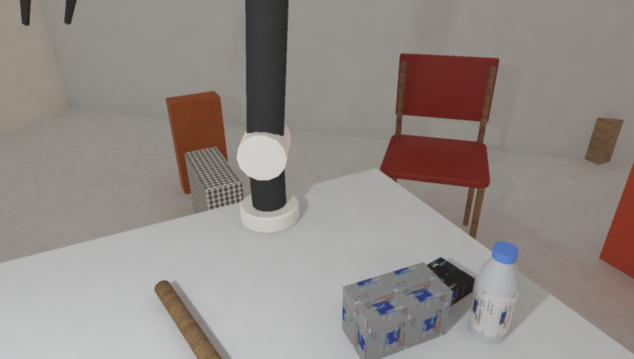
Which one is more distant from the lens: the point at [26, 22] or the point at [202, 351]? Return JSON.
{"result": "point at [26, 22]"}

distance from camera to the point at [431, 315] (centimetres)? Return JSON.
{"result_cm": 59}

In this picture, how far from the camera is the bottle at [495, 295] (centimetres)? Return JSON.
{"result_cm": 57}

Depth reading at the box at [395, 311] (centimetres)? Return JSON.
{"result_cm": 56}

